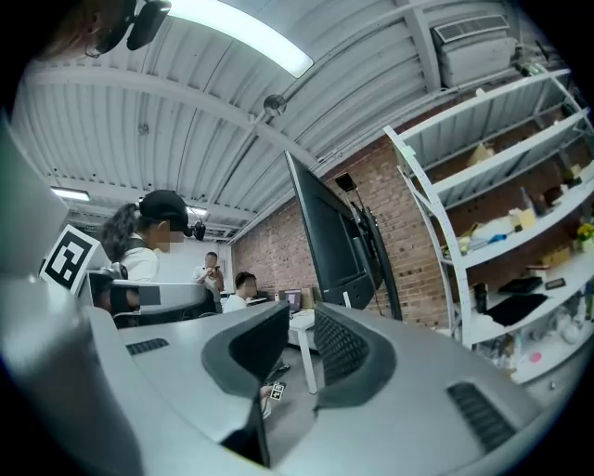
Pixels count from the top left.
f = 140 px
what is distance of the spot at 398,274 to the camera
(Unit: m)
About 1.171 m
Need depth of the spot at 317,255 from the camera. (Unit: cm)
About 39.7 cm
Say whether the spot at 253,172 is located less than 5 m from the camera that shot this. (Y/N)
Y
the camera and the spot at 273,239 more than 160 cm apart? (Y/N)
Y
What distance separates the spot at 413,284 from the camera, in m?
About 1.055 m
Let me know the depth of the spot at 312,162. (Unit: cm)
About 201.1 cm
